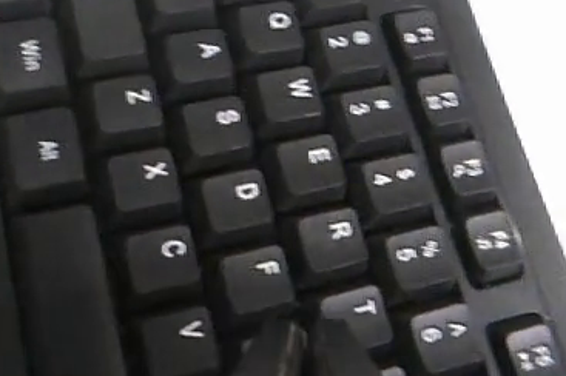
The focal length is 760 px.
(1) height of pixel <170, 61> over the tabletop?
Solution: About 1.9 centimetres.
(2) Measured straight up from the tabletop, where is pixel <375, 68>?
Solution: About 1.9 centimetres.
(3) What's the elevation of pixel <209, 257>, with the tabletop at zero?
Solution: About 1.7 centimetres.
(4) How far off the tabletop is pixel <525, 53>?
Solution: About 0.0 centimetres.
